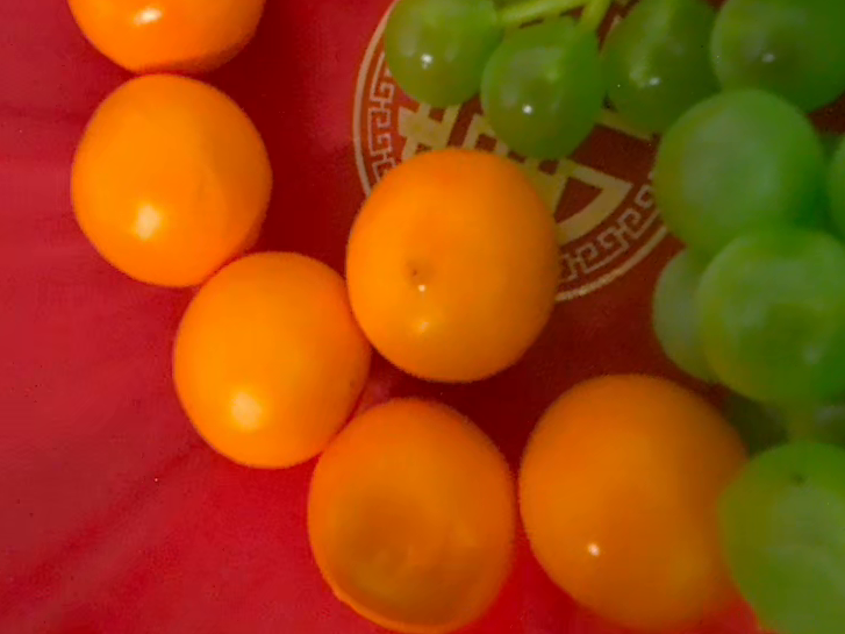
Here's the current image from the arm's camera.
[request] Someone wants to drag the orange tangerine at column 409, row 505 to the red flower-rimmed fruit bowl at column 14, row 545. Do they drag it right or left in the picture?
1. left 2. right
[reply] 1. left
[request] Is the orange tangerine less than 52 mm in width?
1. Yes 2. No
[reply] 1. Yes
